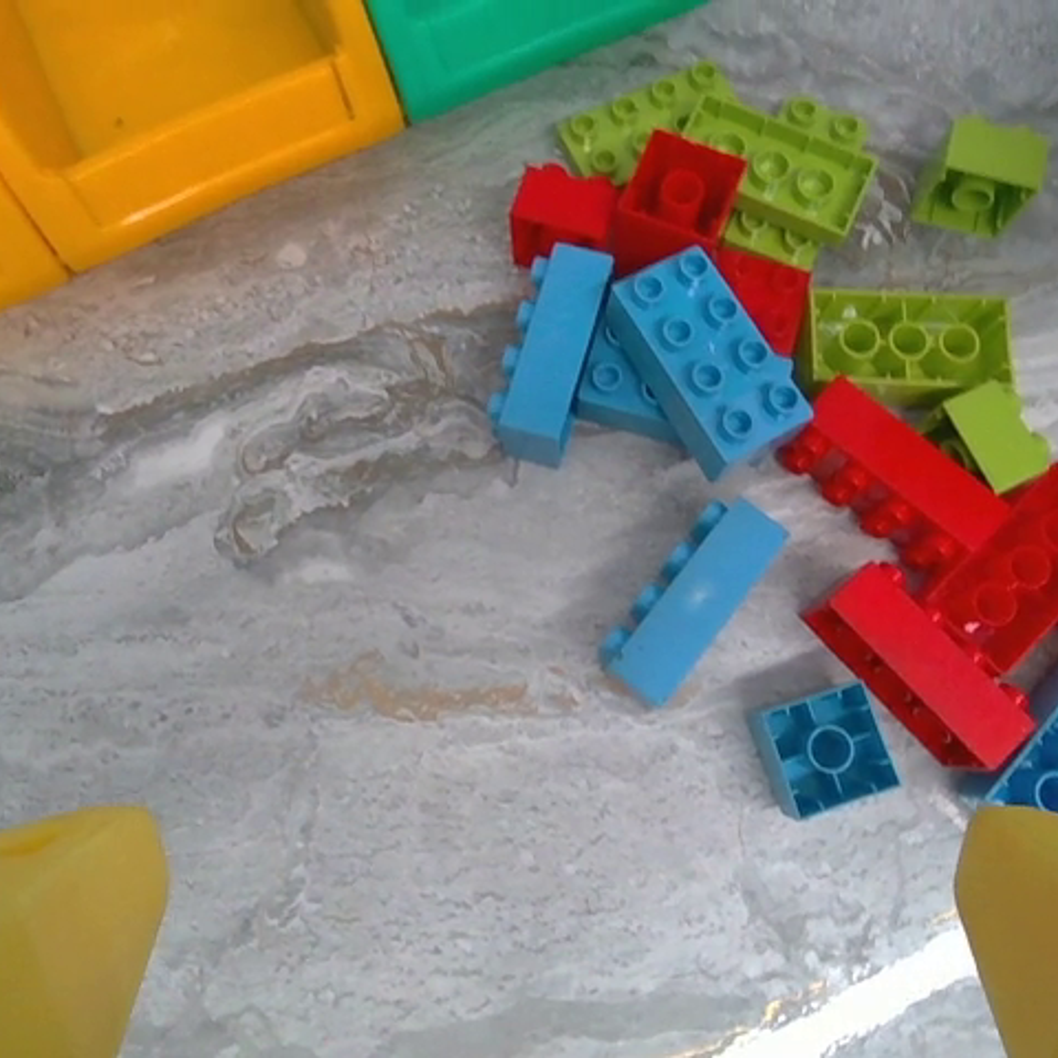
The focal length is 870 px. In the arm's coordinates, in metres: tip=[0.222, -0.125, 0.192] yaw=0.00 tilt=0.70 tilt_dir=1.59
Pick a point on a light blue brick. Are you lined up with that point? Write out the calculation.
Light blue brick: pixel (823, 748)
Where the gripper would land if it went straight down: (569, 791)
Offset right in the image ≈ 0.075 m
Offset up in the image ≈ 0.013 m
Image right, in the arm's axes = (cos(yaw), sin(yaw)) = (cos(0.00), sin(0.00)) = (1.000, 0.000)
Image up, in the arm's axes = (-sin(yaw), cos(yaw)) = (0.000, 1.000)
Move = offset right · image right + offset up · image up = 0.075 · (1.000, 0.000) + 0.013 · (0.000, 1.000) = (0.075, 0.013) m
New position = tip + move = (0.222, -0.125) + (0.075, 0.013) = (0.297, -0.112) m
Distance to move = √(0.075² + 0.013²) = 0.076 m
Lined up (within 0.02 m)? 0.076 ≥ 0.02, so no
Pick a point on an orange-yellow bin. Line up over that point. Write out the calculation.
Orange-yellow bin: pixel (126, 115)
Where the gripper would land if it went straight down: (569, 791)
Offset right in the image ≈ -0.164 m
Offset up in the image ≈ 0.240 m
Image right, in the arm's axes = (cos(yaw), sin(yaw)) = (cos(0.00), sin(0.00)) = (1.000, 0.000)
Image up, in the arm's axes = (-sin(yaw), cos(yaw)) = (0.000, 1.000)
Move = offset right · image right + offset up · image up = -0.164 · (1.000, 0.000) + 0.240 · (0.000, 1.000) = (-0.164, 0.240) m
New position = tip + move = (0.222, -0.125) + (-0.164, 0.240) = (0.058, 0.115) m
Distance to move = √((-0.164)² + 0.240²) = 0.291 m
Lined up before moving (within 0.02 m)? 0.291 ≥ 0.02, so no
